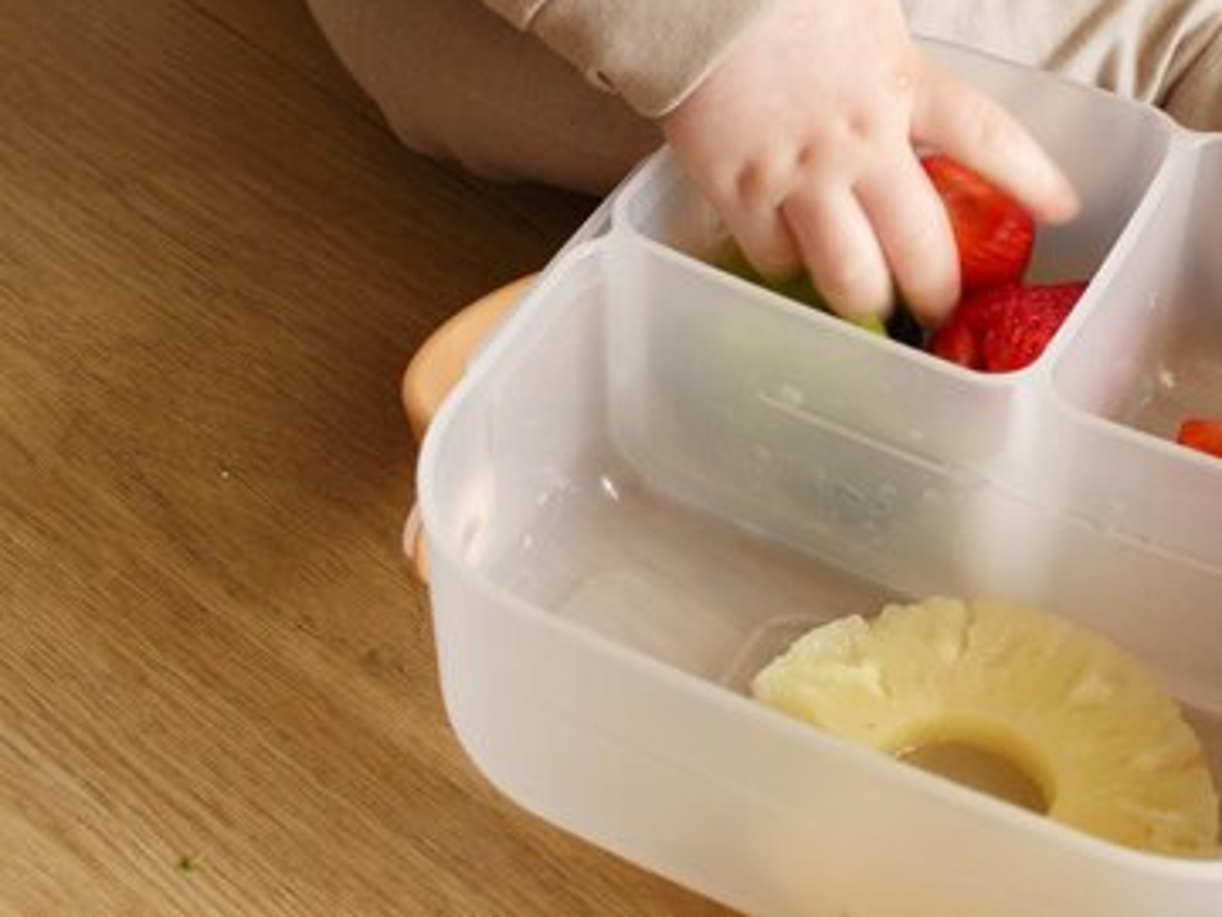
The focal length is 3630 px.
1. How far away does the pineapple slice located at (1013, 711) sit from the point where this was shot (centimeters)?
About 64.5 cm
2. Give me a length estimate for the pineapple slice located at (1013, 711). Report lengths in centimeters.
About 7.9 cm
